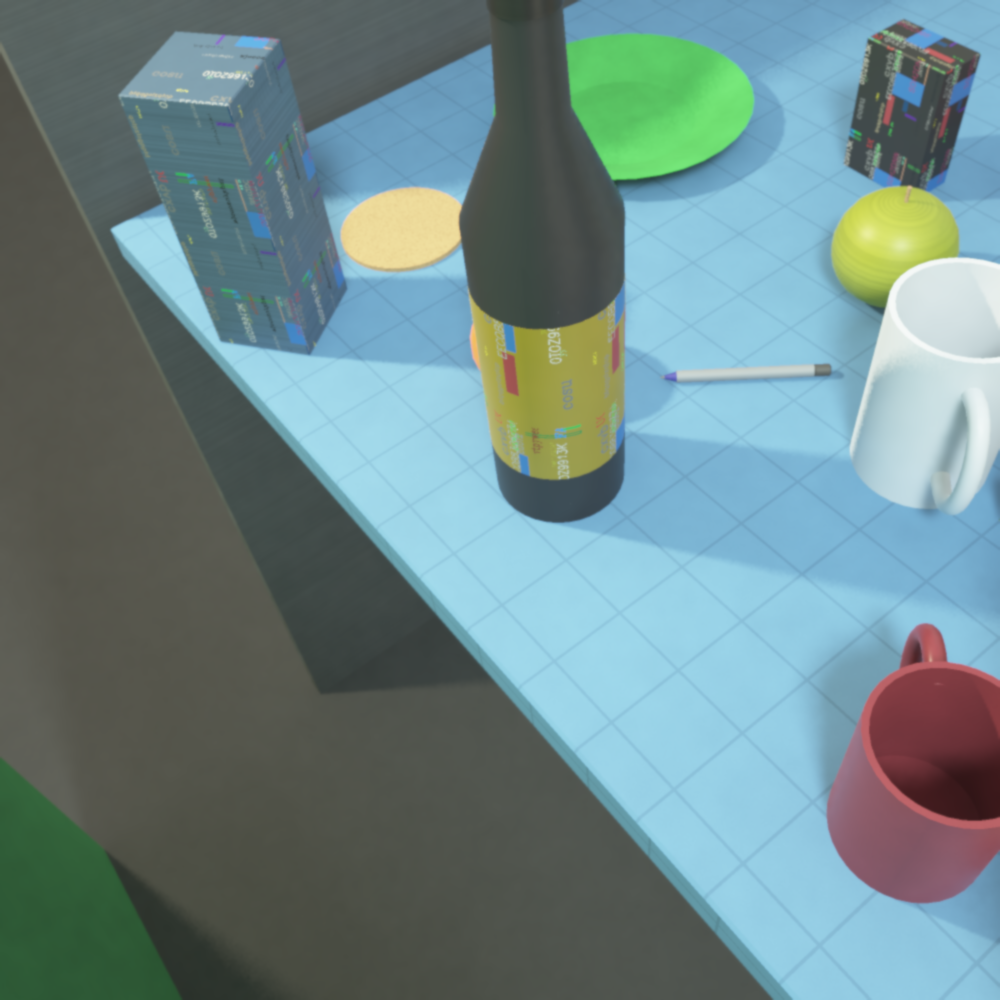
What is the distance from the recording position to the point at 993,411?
0.520 meters

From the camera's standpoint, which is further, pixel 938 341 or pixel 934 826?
pixel 938 341

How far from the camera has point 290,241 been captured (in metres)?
0.648

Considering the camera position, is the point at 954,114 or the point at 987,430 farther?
the point at 954,114

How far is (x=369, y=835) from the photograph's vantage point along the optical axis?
131.4 cm

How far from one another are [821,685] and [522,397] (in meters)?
0.207

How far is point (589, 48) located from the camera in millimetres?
874

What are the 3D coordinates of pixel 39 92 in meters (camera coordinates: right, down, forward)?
(-0.325, -0.287, 0.736)

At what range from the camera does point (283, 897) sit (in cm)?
127.6

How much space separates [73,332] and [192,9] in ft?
4.356

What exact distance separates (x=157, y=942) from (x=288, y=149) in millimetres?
1016

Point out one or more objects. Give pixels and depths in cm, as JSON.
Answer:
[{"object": "box", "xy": [909, 106], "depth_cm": 69.9}, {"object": "plate", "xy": [655, 101], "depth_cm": 84.2}]

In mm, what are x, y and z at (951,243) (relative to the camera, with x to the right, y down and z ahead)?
(274, -156, 633)

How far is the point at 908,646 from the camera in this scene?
1.560 ft

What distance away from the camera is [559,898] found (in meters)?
1.245

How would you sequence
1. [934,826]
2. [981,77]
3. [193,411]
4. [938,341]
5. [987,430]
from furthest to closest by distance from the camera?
1. [193,411]
2. [981,77]
3. [938,341]
4. [987,430]
5. [934,826]

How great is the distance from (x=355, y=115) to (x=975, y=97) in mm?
496

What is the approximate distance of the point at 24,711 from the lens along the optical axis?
1.470 meters
